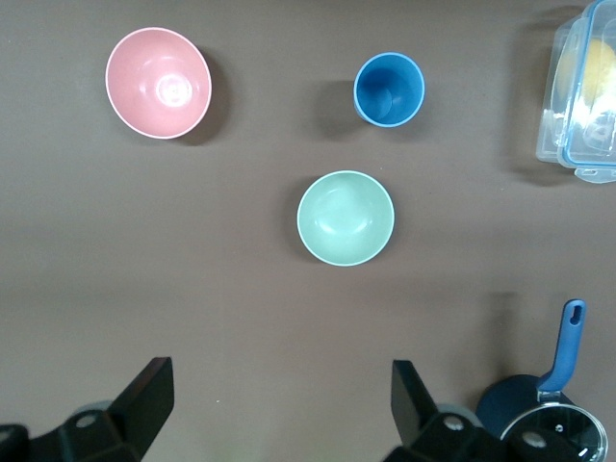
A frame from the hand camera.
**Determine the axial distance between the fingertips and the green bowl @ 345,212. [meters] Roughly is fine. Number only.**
0.41

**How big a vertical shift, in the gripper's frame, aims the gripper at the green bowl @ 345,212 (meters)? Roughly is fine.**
0.04 up

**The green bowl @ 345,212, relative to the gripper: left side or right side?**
right

